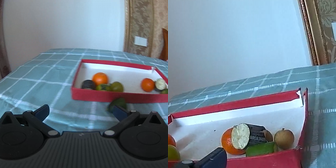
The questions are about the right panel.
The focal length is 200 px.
How much depth separates the red box at (265, 166) from the spot at pixel (333, 35)?

The gap is 25.4 in.

How much depth separates the spot at pixel (334, 95) from the spot at pixel (219, 23)?

The gap is 22.7 in.

Give me the depth of the spot at pixel (302, 31).

Estimated at 35.4 in.

The spot at pixel (259, 20) — depth?

Looks like 37.2 in.

Less than 20 in from the camera: is that where the spot at pixel (179, 1) is?

no

Tell me how far into the scene the spot at pixel (180, 77) sits, measured from the camera.

Maybe 40.4 in.

